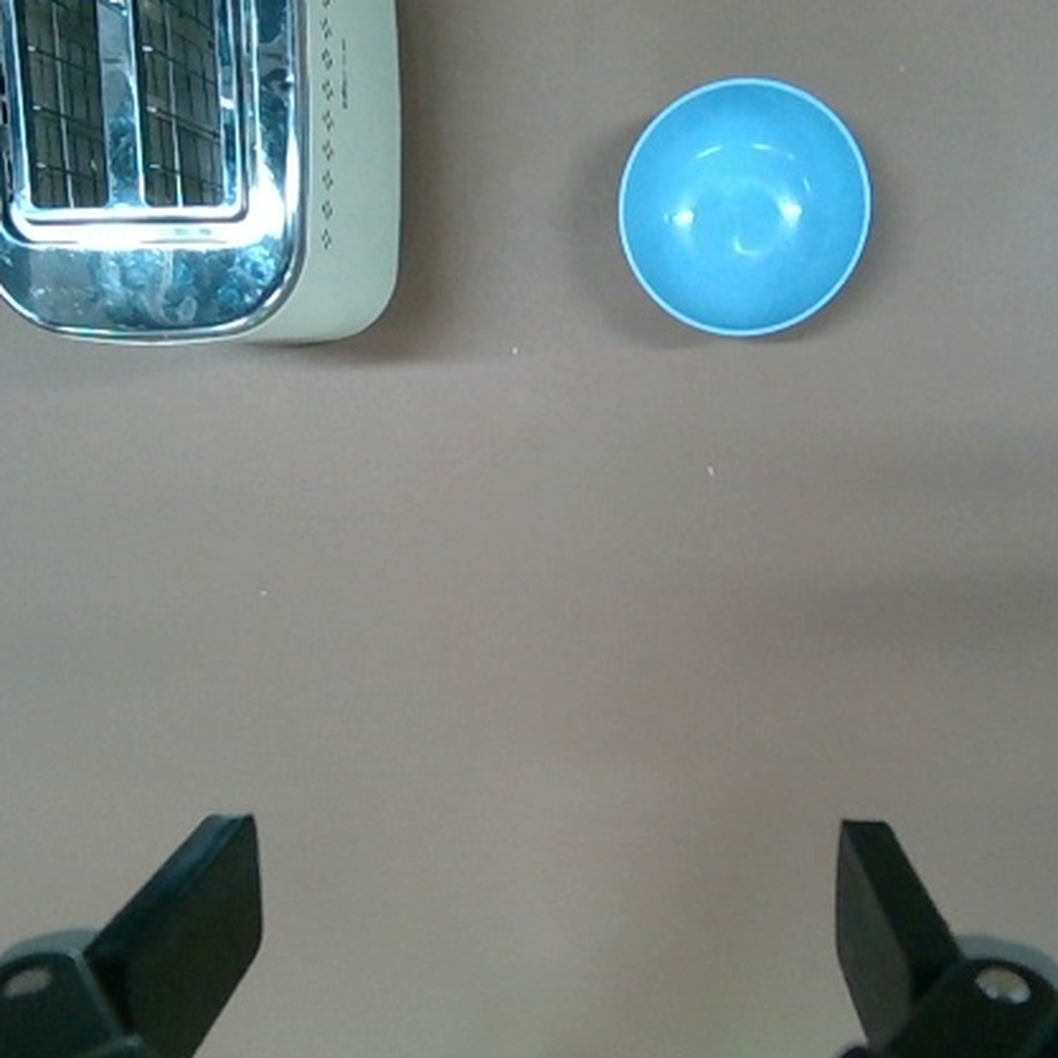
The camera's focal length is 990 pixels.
Q1. Which direction, left or right, would you tug the toaster to get it farther from the middle of the image?
A1. left

Q2. Which way, left or right, is the correct direction to pan the camera to centre the blue bowl at column 744, row 206?
A2. right

